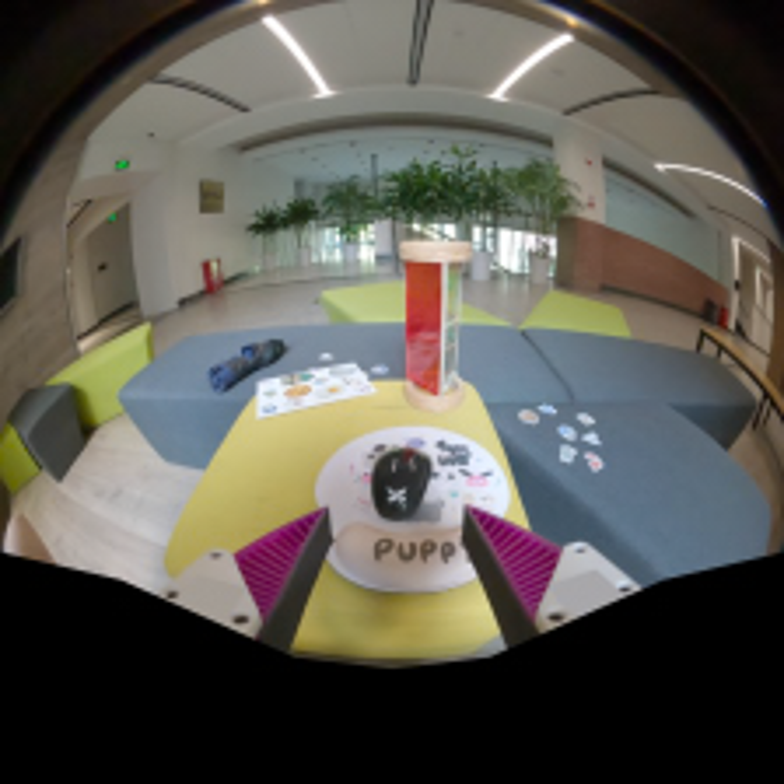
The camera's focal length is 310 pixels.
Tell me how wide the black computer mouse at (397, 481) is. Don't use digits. five centimetres
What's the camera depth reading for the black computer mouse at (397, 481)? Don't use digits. thirty centimetres
